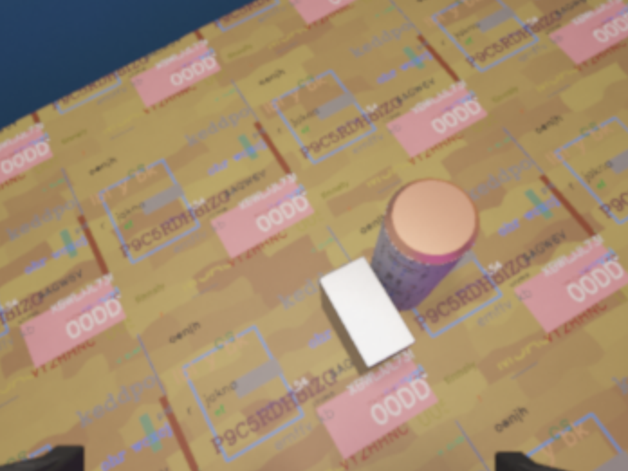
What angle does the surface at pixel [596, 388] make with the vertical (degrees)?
90°
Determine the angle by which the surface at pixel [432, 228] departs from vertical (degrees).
90°
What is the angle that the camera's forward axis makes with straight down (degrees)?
23°
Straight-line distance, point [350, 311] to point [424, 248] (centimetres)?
7 centimetres
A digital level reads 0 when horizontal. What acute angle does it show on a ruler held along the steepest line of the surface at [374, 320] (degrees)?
0°
